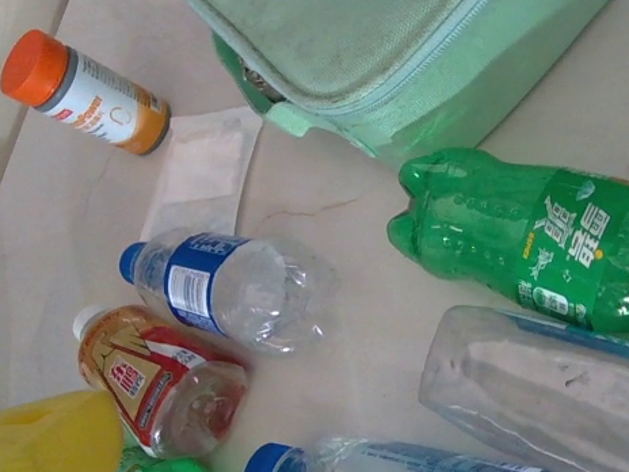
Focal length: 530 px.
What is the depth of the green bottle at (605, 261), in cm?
19.4
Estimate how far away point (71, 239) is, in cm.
46.6
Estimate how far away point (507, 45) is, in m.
0.241
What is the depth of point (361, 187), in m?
0.321
